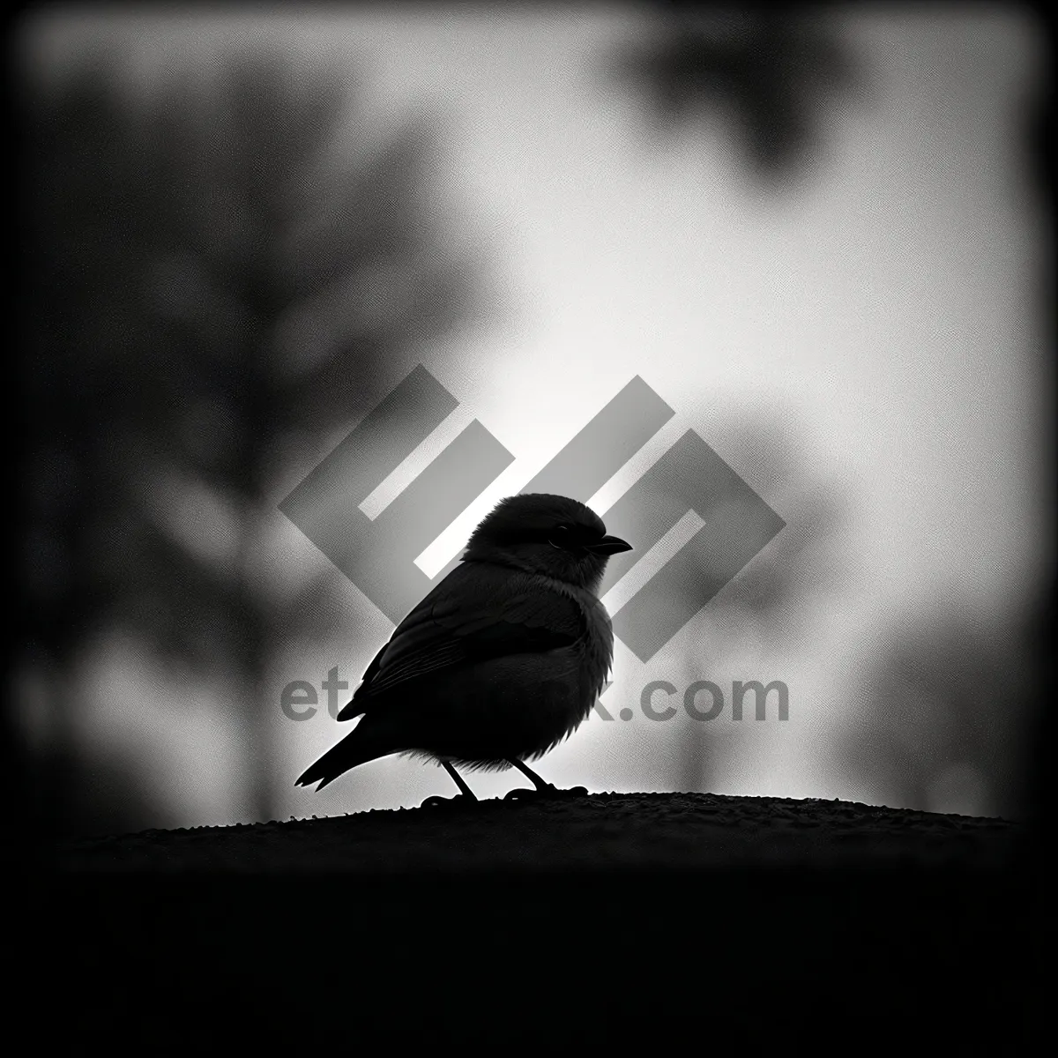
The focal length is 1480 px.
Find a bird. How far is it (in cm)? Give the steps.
Pixel: (492, 651)
Endpoints: (321, 788), (599, 518)
Span in pixels = sqrt((599 - 321)^2 + (788 - 518)^2) = 388 px
Real span ≈ 10.8 cm
Distance = focal length * real span / span in pixels = 1480 * 10.8 / 388 = 41.2 cm
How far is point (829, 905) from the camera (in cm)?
25.2
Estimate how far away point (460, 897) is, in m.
0.25
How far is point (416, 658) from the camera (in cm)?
40.1
